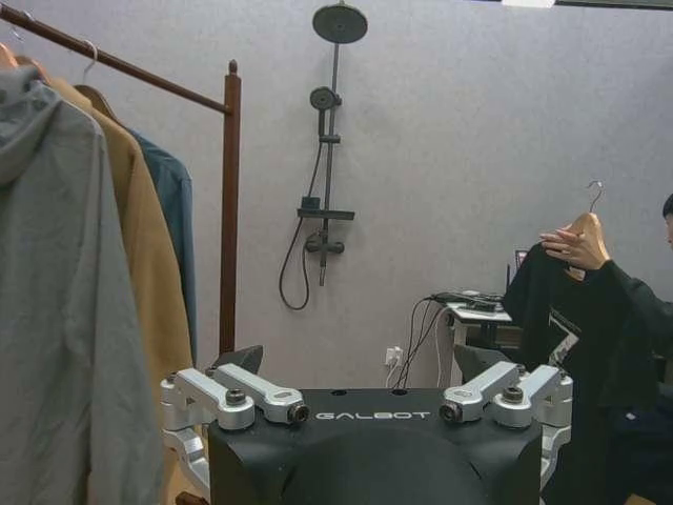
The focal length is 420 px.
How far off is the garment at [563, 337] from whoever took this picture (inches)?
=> The estimated depth of the garment at [563, 337] from the camera is 42.0 inches.
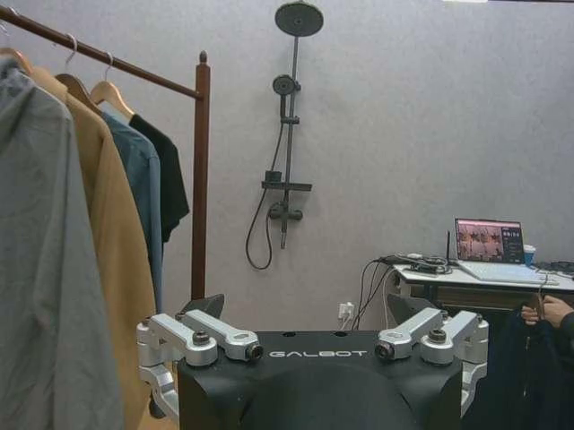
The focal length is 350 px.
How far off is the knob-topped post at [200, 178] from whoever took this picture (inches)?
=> The estimated depth of the knob-topped post at [200, 178] from the camera is 49.2 inches.
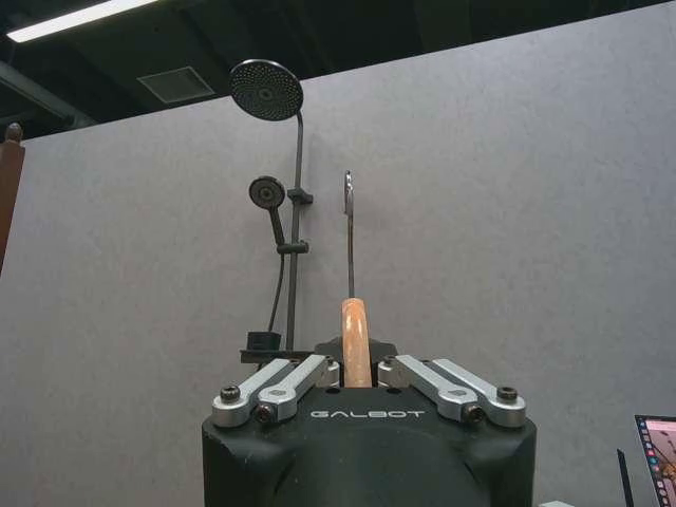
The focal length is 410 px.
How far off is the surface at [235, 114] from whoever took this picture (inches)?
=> The estimated depth of the surface at [235, 114] from the camera is 68.6 inches.
